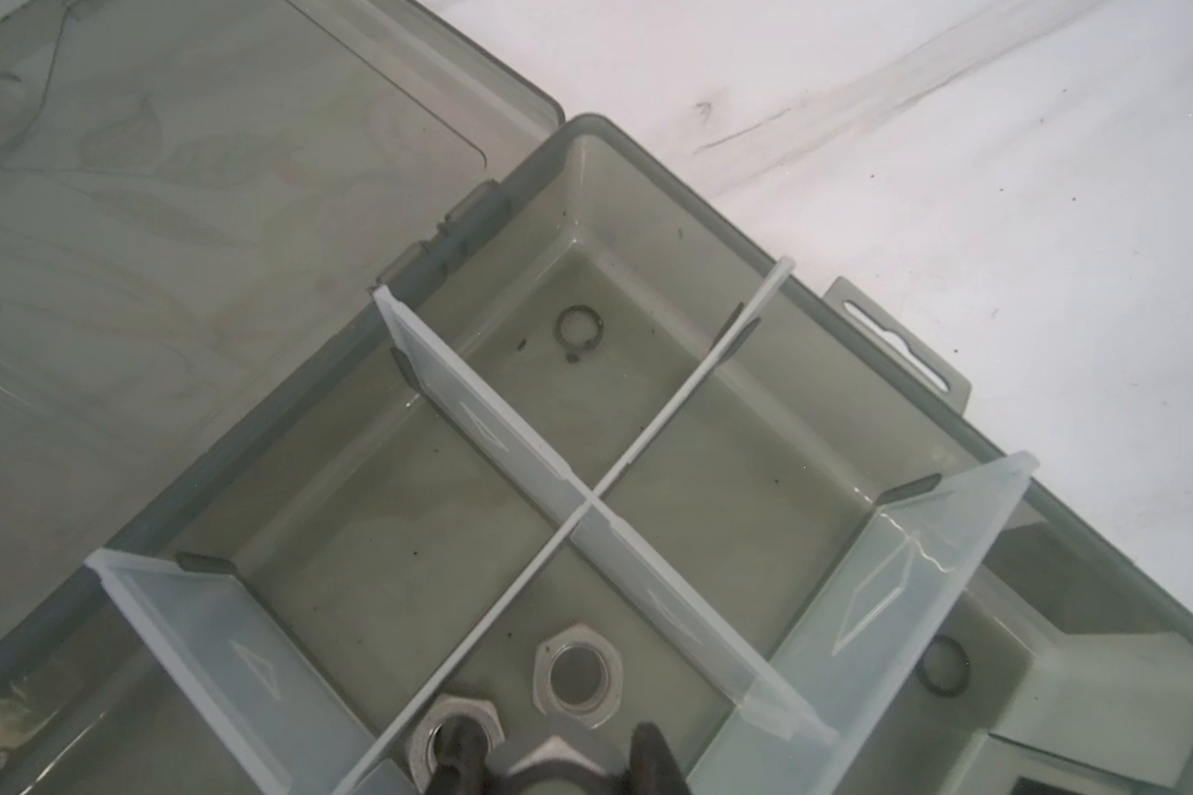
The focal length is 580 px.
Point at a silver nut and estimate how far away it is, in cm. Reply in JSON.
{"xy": [576, 658], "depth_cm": 15.3}
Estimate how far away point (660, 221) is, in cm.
15.9
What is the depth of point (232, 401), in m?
0.173
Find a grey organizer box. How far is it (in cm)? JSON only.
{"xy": [99, 335], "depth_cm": 17.6}
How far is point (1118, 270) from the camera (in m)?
0.207
